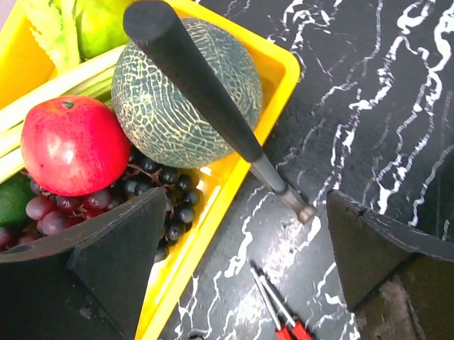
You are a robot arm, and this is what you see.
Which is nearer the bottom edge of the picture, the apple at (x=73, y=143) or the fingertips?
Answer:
The fingertips are closer to the bottom edge than the apple at (x=73, y=143).
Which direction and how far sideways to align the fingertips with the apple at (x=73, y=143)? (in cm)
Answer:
12.3 centimeters left, roughly.
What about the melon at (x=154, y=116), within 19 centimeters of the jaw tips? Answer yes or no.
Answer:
Yes.
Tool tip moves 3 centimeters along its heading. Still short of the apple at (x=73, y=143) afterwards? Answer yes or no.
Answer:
Yes.
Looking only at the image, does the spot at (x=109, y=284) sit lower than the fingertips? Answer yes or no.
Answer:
Yes.
